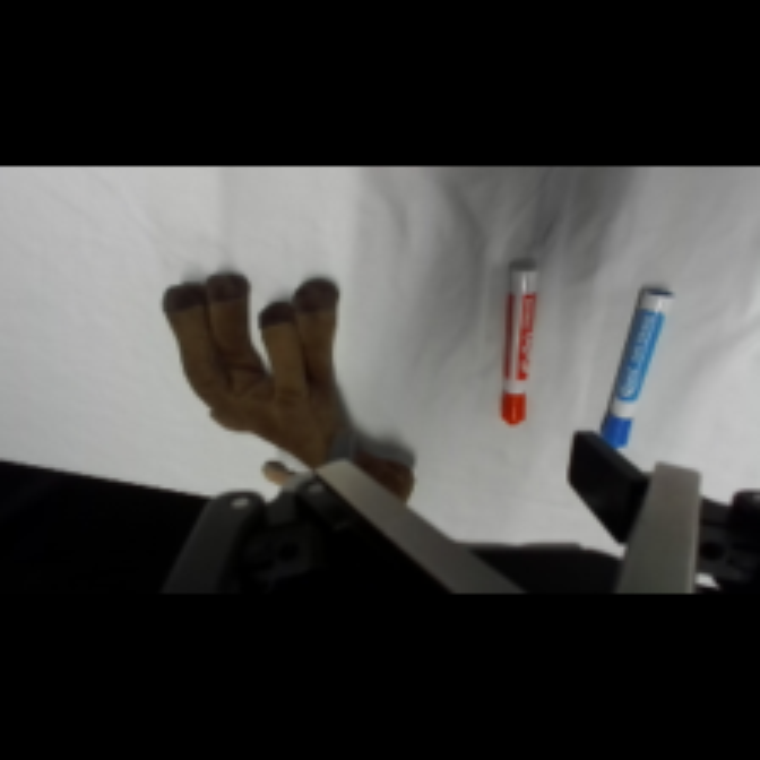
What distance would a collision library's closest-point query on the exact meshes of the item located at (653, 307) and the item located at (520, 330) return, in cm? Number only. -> 6.1
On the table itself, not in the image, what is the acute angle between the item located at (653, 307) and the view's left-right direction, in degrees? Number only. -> 87
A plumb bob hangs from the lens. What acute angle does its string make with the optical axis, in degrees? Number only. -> 24
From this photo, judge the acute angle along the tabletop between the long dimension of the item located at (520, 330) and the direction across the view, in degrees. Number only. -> 87
